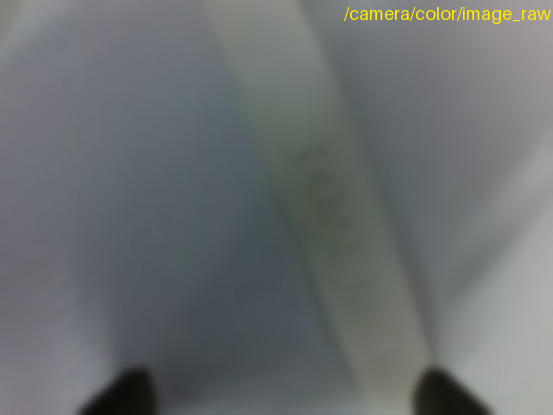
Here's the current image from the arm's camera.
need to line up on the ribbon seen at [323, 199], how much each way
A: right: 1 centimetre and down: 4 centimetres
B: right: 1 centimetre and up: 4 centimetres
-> B
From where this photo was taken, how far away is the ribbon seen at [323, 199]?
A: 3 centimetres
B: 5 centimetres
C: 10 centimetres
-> C
